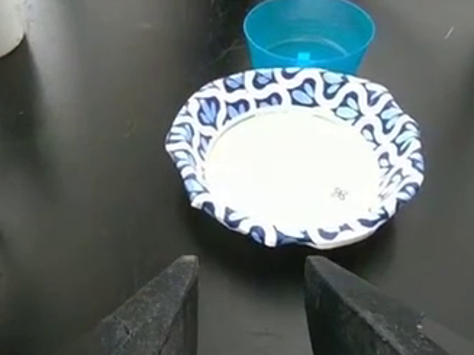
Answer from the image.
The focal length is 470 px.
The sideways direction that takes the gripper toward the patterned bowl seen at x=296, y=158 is right.
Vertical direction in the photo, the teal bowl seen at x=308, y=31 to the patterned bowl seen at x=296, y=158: down.
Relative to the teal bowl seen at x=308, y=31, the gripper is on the left.
